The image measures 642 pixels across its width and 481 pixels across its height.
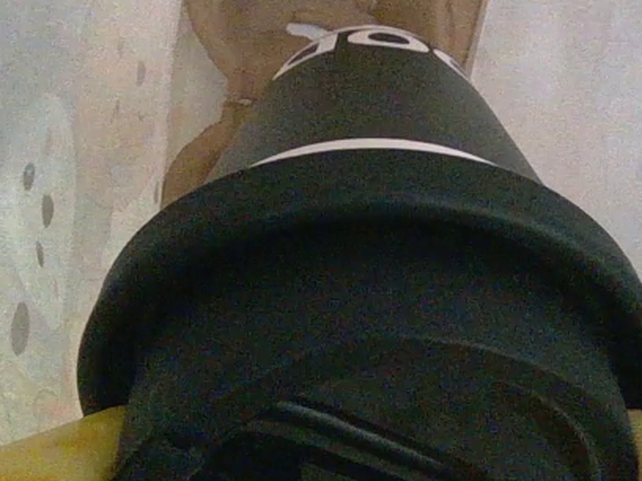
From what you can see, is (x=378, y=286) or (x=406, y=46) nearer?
(x=378, y=286)

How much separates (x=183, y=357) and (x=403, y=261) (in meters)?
0.027

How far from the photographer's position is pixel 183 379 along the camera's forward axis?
0.231ft

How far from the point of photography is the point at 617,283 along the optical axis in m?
0.074

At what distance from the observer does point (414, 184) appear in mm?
70

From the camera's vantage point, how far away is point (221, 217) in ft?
0.244

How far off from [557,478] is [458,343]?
27mm

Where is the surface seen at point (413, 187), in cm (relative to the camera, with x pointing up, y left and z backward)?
(0.6, -1.1, -7.0)

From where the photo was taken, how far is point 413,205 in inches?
2.71

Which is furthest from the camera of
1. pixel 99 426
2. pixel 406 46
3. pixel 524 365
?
pixel 406 46

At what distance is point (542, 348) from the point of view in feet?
0.220

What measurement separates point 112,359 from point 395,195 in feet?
0.153

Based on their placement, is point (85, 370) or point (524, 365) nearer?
point (524, 365)

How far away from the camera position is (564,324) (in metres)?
0.072

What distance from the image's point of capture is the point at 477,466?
0.074 m

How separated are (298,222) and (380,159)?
0.49 inches

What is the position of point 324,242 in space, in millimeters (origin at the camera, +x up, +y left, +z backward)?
(0, -1, -73)

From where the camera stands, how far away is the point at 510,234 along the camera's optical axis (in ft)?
0.232

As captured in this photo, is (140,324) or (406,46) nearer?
(140,324)

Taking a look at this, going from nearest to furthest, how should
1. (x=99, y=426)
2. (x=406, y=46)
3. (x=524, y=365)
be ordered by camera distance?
1. (x=524, y=365)
2. (x=99, y=426)
3. (x=406, y=46)

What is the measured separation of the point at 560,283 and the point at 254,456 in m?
0.043

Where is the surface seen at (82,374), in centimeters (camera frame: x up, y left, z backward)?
(-1.9, 3.3, -9.0)

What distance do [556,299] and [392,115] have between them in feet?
0.130
